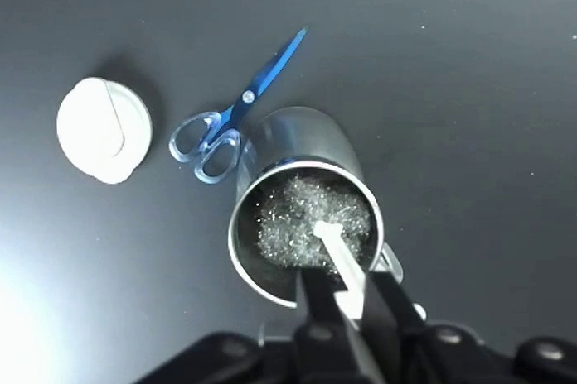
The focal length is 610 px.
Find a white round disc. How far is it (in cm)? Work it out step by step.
Pixel: (106, 126)
Opposite edges: (62, 101), (144, 156)
Size in the image = √((144 - 62)² + (156 - 101)²) = 99 px
Physical size ≈ 8.8 cm
Depth = focal length · physical size / size in the image = 610 · 8.8 / 99 = 54.2 cm
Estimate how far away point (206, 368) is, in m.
0.11
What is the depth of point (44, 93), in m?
0.56
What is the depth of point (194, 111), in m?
0.55
